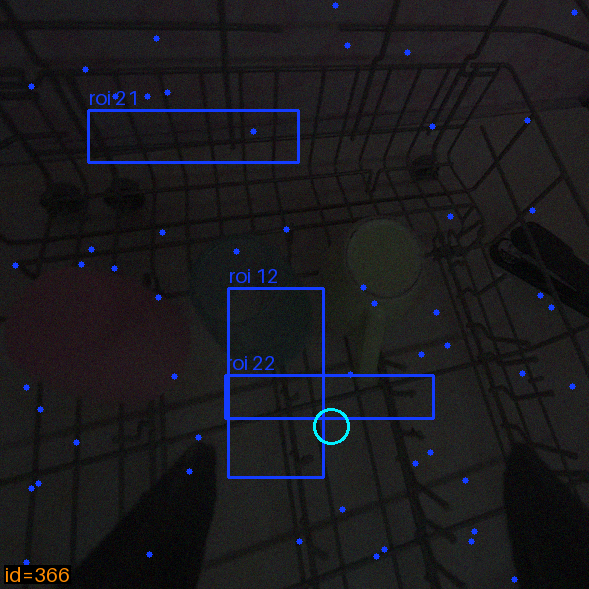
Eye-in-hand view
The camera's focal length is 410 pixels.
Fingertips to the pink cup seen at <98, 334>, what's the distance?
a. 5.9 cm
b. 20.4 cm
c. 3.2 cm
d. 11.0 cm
b
